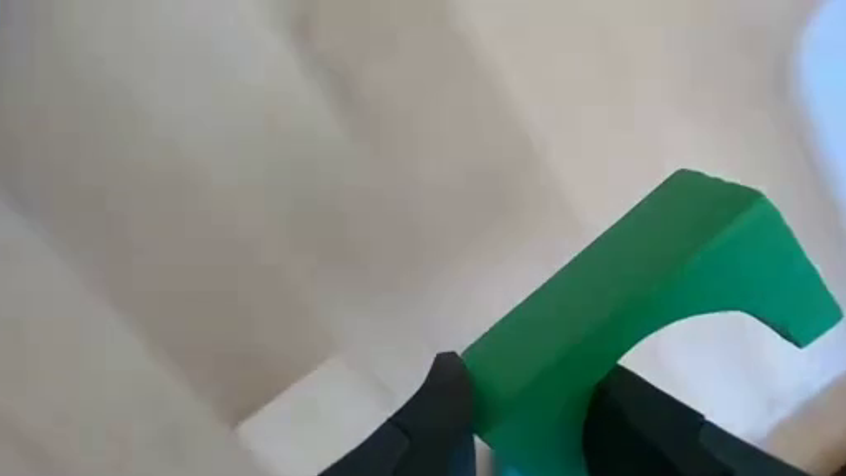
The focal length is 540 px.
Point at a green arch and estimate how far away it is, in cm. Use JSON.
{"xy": [650, 331], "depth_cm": 8.8}
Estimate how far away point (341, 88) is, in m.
0.166
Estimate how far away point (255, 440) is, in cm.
18.5
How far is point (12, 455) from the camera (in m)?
0.168
